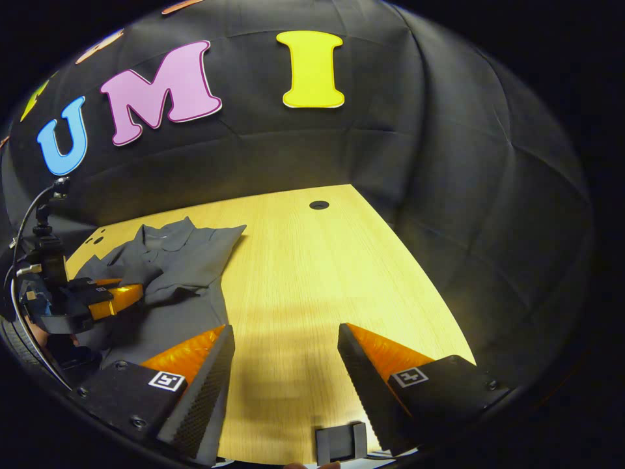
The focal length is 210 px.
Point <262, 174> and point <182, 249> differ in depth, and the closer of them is point <182, 249>.
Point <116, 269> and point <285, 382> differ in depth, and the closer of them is point <285, 382>.
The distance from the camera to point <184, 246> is 17.4 inches.
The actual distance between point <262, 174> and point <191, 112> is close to 12.1 inches.
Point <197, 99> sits 14.3 inches from the camera.
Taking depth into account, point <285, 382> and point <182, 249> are 16.0 inches apart.
